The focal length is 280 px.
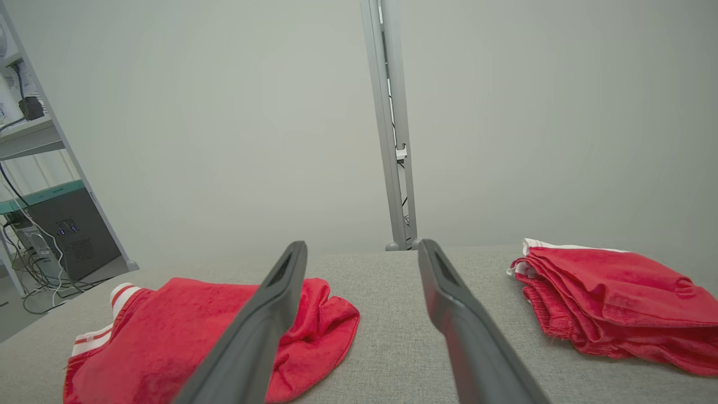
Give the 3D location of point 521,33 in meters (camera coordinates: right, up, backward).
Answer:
(0.325, 0.335, -0.539)

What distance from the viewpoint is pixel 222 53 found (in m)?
0.658

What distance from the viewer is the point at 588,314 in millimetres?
214

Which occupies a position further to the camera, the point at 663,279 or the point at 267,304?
the point at 663,279

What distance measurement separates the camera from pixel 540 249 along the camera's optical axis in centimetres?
32.0

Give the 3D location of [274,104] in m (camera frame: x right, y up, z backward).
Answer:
(-0.206, 0.240, -0.683)

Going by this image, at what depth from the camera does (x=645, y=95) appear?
525 millimetres

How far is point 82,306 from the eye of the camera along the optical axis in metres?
0.463

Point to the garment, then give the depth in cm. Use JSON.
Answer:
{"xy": [169, 331], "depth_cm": 21.5}

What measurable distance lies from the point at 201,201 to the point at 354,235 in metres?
0.470

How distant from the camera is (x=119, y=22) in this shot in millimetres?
667

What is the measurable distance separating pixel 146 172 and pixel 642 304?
1068mm

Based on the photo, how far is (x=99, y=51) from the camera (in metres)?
0.707

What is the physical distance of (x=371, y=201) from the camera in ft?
2.394

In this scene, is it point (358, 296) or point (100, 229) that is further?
point (100, 229)

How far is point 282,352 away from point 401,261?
236 mm

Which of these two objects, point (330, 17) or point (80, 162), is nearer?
point (330, 17)

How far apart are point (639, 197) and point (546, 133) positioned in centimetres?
25.9
